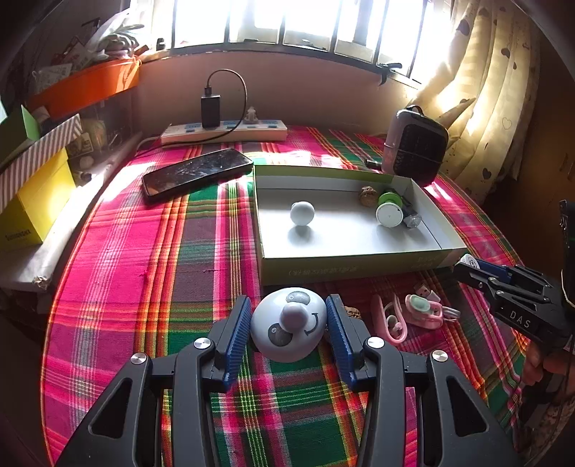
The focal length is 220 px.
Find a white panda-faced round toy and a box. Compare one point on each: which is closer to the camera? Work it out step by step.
White panda-faced round toy: pixel (288, 322), depth ≈ 10.0 cm
Box: pixel (344, 242), depth ≈ 22.9 cm
Compare the depths: 10.0 < 22.9
Answer: white panda-faced round toy
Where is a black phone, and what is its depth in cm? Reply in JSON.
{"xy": [184, 177], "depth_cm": 26.6}
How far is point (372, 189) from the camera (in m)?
0.270
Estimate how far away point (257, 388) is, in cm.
12.6
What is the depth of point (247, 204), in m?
0.254
